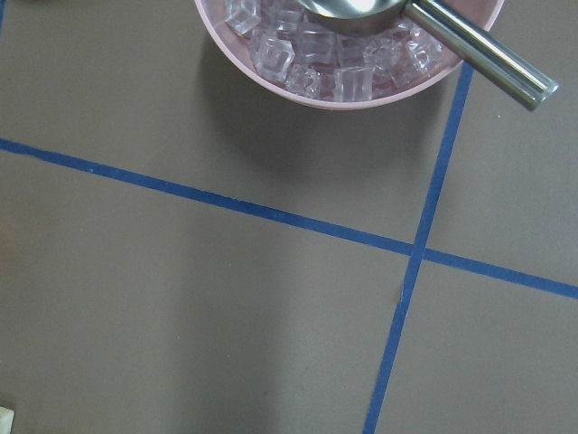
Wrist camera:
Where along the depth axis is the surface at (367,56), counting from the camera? Estimated at 11.7 in.
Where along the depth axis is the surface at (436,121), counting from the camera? Estimated at 13.6 in.
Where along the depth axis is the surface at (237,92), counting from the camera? Estimated at 14.0 in.
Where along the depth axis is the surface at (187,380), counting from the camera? Estimated at 14.4 in.
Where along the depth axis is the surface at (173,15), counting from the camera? Estimated at 14.0 in.
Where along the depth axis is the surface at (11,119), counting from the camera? Estimated at 14.4 in.
